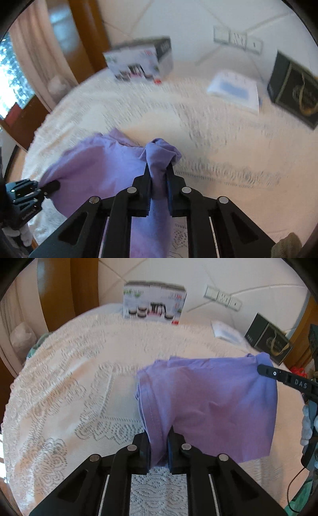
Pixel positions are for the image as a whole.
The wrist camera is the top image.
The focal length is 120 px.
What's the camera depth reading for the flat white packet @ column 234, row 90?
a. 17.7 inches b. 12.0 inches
b.
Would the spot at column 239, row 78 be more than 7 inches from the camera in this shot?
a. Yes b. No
a.
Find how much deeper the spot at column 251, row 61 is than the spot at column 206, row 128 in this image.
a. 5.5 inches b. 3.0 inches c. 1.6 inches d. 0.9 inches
a.
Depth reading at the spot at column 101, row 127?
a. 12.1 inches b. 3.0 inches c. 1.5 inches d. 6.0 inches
a.
